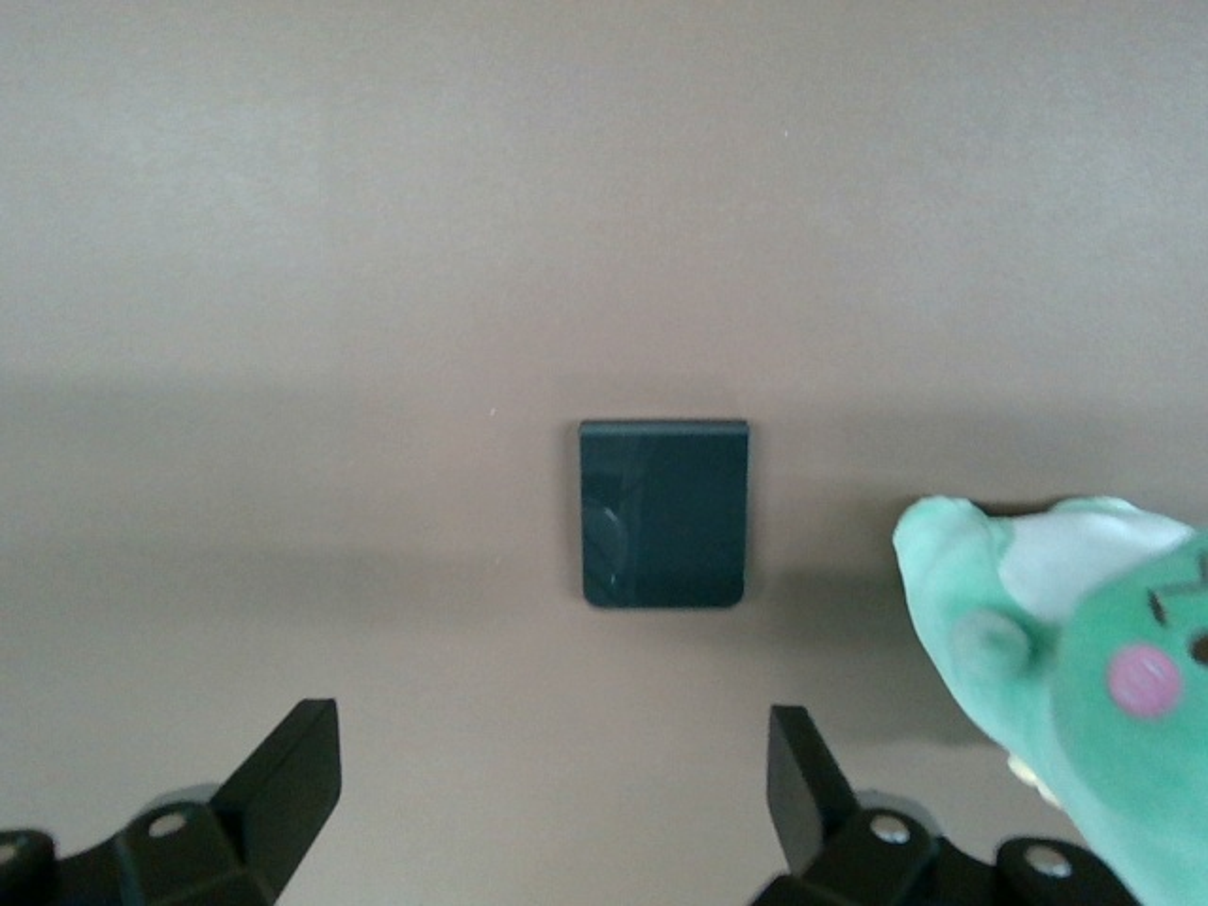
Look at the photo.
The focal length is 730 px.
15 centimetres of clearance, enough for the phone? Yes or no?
yes
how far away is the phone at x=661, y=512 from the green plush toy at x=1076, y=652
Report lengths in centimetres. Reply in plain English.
distance from the green plush toy to the phone is roughly 15.9 centimetres
